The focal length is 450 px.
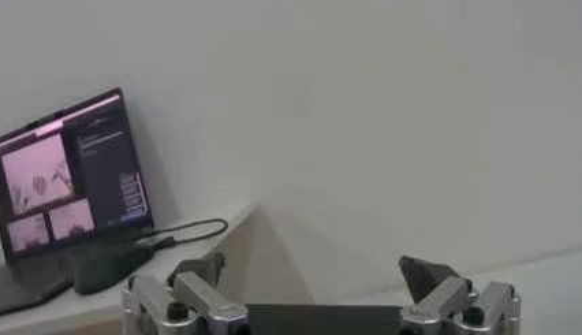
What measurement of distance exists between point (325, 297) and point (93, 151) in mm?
510

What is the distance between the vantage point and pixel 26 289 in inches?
24.92

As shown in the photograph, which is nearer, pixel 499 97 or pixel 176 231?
pixel 499 97

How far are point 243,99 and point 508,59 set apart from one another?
416 millimetres

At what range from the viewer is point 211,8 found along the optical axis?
0.768 metres

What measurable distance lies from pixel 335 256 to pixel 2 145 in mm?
739

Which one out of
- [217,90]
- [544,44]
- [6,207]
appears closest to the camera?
[544,44]

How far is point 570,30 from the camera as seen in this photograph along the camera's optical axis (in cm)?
59.7

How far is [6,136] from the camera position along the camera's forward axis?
0.944m

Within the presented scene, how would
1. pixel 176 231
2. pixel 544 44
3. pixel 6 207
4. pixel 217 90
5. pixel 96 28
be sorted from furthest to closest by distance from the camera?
1. pixel 6 207
2. pixel 96 28
3. pixel 217 90
4. pixel 176 231
5. pixel 544 44

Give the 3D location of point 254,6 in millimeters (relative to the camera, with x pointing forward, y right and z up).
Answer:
(741, -60, 267)

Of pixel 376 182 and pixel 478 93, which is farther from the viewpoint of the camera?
pixel 376 182

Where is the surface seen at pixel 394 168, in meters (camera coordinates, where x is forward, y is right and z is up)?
(0.704, 0.161, -0.002)

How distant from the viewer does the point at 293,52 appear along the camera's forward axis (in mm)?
731

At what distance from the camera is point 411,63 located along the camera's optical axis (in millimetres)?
671

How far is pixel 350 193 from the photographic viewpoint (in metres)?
0.734

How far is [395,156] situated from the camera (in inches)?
27.58

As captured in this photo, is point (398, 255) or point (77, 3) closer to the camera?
point (398, 255)

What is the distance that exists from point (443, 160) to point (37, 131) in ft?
2.563

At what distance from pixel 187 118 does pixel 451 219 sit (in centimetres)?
48.0

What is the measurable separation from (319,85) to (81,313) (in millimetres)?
463

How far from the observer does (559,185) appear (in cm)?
62.8

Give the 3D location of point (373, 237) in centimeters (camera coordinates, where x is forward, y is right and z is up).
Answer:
(73.0, 13.4, -11.2)
